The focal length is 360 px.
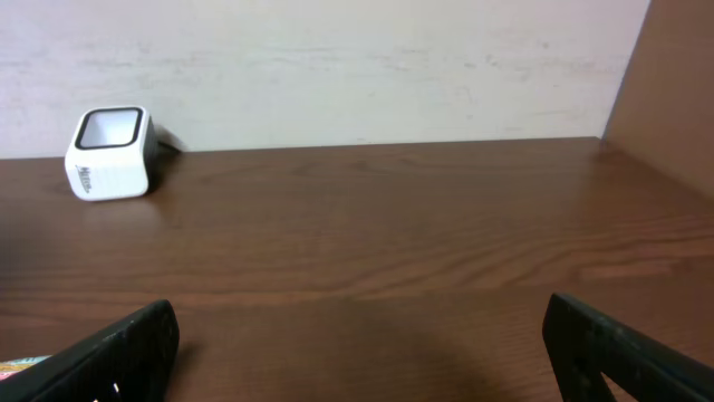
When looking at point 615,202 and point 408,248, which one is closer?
point 408,248

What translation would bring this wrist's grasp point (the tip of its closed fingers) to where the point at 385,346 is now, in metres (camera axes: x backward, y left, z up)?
(-0.180, -0.024, -0.077)

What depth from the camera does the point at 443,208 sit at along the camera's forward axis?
437mm

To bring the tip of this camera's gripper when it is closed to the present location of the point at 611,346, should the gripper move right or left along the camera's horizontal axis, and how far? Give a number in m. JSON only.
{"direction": "right", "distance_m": 0.052}

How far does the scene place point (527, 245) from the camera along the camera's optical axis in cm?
37.7

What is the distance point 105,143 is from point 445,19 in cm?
47.8

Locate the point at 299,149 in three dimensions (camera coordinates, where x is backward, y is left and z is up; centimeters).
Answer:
(-57.8, 8.6, 8.0)

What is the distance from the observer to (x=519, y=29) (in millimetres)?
518

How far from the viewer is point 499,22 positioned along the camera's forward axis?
0.511m

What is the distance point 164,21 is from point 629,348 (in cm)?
57.5

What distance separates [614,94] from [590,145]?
8.7 cm

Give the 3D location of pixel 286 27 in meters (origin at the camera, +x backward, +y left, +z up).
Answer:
(-0.493, 0.092, 0.235)

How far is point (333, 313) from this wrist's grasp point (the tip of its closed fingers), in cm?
21.7

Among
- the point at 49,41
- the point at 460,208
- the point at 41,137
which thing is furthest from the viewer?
the point at 41,137

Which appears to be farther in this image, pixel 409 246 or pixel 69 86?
pixel 69 86

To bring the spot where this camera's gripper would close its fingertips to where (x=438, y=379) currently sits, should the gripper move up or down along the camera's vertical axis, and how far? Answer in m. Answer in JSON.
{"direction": "down", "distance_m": 0.091}

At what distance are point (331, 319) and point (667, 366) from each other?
0.256m

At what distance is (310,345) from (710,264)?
393 mm

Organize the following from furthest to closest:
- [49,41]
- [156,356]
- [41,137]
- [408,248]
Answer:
[41,137]
[49,41]
[408,248]
[156,356]

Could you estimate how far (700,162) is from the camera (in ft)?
1.530

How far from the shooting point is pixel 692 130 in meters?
0.472

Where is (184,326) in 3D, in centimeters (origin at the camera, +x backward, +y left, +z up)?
(-29.0, 13.6, -10.2)

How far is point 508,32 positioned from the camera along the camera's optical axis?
51.9 centimetres

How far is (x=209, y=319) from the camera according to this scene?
0.969 ft

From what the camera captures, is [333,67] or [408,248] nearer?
[408,248]

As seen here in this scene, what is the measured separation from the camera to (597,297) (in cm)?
31.6

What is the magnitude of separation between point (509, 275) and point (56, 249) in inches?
17.94
